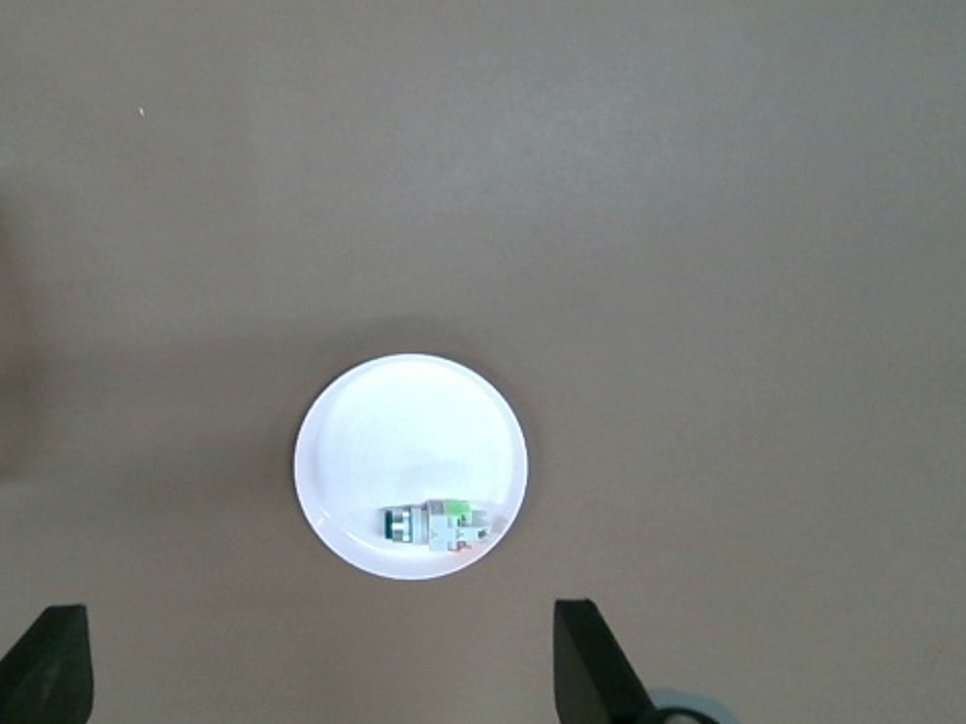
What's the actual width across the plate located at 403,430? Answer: About 18.4 centimetres.
